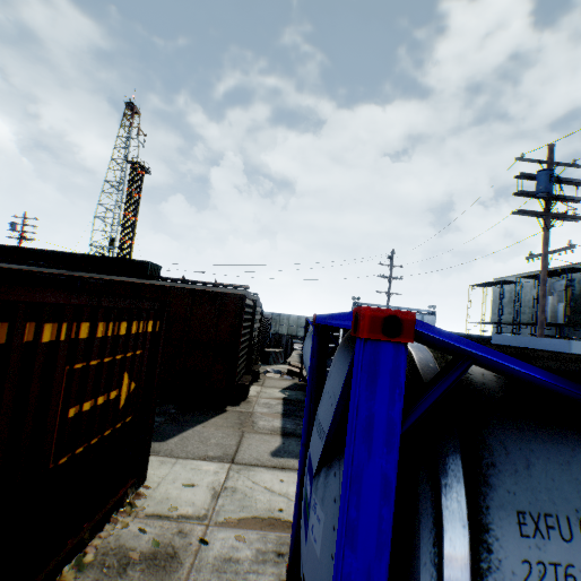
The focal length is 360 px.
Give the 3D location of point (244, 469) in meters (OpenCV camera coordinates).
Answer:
(-0.85, 3.41, 6.88)

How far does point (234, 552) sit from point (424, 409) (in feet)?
13.8

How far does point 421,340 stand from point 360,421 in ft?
1.45

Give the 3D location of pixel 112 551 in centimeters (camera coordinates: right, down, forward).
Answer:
(-208, 307, 430)

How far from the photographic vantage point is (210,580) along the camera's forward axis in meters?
3.99

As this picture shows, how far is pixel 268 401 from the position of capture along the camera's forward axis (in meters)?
12.5

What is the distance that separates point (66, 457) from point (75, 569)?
129 centimetres

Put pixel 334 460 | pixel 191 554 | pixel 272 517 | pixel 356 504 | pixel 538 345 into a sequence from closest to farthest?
1. pixel 356 504
2. pixel 538 345
3. pixel 334 460
4. pixel 191 554
5. pixel 272 517

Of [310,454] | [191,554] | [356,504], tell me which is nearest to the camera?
[356,504]

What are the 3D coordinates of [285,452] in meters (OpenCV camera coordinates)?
(-0.10, 3.58, 7.95)

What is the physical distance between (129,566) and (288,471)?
3.42 meters

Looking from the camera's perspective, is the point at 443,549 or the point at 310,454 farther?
the point at 310,454

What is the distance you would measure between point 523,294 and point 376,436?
41.0 metres

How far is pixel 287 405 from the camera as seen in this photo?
40.3 ft

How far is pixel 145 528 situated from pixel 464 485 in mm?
4723

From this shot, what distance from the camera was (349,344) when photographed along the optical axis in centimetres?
289

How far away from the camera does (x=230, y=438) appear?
851 cm

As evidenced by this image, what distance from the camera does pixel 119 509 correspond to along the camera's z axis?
5141 millimetres

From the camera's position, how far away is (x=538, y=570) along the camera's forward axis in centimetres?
150

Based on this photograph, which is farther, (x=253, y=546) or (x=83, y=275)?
(x=83, y=275)

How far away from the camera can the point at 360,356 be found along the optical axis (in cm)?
150

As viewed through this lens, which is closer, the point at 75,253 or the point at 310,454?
the point at 310,454

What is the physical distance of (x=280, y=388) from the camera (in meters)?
15.1
